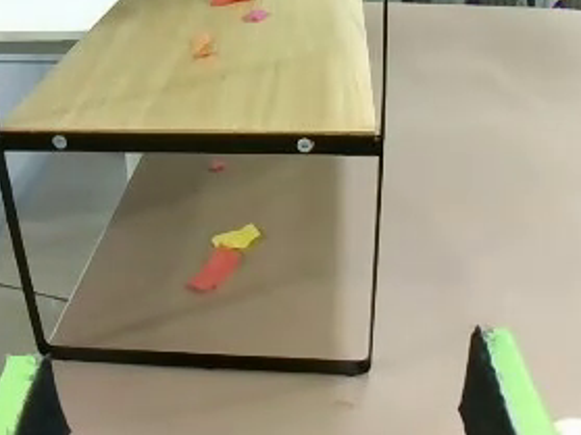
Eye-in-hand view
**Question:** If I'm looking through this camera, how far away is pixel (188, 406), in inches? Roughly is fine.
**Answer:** 17

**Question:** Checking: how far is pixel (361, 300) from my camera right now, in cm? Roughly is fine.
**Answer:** 51

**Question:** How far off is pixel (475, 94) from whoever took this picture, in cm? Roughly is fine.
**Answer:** 81

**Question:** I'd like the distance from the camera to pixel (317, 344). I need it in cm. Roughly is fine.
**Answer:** 47

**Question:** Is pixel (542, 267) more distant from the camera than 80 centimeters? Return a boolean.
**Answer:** False

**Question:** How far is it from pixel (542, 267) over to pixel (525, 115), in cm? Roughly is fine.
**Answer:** 28

